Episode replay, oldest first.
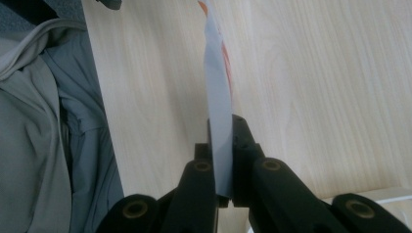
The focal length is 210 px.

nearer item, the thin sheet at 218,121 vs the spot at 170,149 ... The thin sheet at 218,121.
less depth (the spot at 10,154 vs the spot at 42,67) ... The spot at 10,154.
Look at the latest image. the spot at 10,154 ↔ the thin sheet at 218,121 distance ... 35.2 cm.
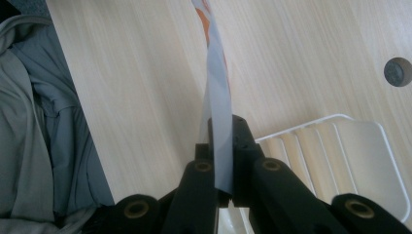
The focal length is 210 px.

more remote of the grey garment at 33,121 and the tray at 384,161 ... The grey garment.
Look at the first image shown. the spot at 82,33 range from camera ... 38.0 cm.
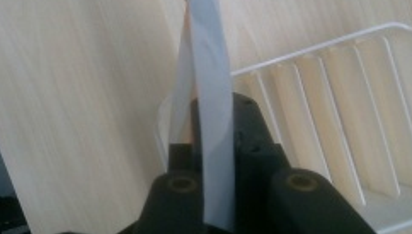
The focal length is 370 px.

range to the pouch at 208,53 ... 8.7 cm.
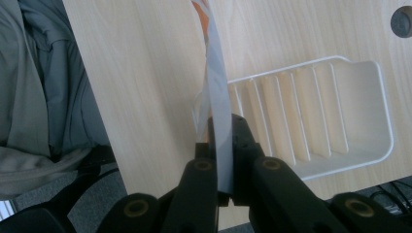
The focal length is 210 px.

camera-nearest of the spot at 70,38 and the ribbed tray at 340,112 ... The ribbed tray at 340,112.
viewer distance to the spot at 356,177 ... 36.0 cm.
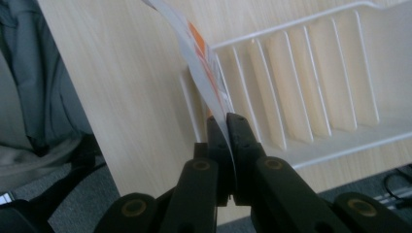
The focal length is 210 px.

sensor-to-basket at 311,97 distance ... 26.0 cm.
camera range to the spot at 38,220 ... 24.1 cm.
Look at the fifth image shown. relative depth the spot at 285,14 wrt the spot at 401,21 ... 6.5 cm.
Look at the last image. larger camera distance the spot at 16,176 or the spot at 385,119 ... The spot at 16,176.
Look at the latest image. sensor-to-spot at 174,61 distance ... 28.4 cm.
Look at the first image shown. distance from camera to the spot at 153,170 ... 30.0 cm.
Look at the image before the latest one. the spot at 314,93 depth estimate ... 29.7 cm.
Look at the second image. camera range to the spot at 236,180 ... 7.9 cm.
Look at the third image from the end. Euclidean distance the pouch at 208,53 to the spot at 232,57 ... 26.6 cm.
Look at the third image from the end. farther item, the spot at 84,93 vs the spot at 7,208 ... The spot at 7,208.
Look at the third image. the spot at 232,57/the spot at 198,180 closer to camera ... The spot at 198,180.
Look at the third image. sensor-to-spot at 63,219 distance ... 34.4 cm.
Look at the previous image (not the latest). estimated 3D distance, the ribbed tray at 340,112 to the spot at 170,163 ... 26.7 cm.
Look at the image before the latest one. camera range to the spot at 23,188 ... 40.8 cm.
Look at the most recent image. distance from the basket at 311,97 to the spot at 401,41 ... 9.9 cm.
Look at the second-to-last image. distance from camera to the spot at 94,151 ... 49.7 cm.
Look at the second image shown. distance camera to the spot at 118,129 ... 34.4 cm.
